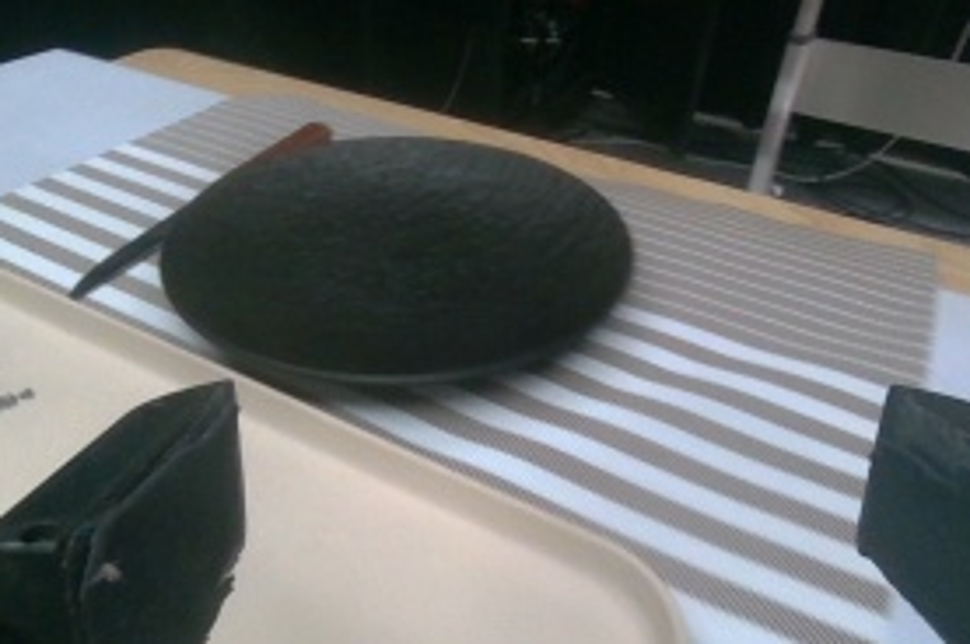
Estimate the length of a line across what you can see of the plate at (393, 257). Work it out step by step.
Actual size: about 20.3 cm
Edges: (162, 260), (632, 260)
Apparent size = 632 - 162 = 470 px
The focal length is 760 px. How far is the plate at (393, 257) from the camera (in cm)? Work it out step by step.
Distance from the camera = focal length * actual size / apparent size = 760 * 20.3 / 470 = 32.8 cm
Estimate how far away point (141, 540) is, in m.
0.068
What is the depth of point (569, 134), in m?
2.051
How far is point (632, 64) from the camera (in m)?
1.845
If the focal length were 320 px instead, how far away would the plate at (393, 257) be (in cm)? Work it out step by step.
Distance from the camera = focal length * actual size / apparent size = 320 * 20.3 / 470 = 13.8 cm
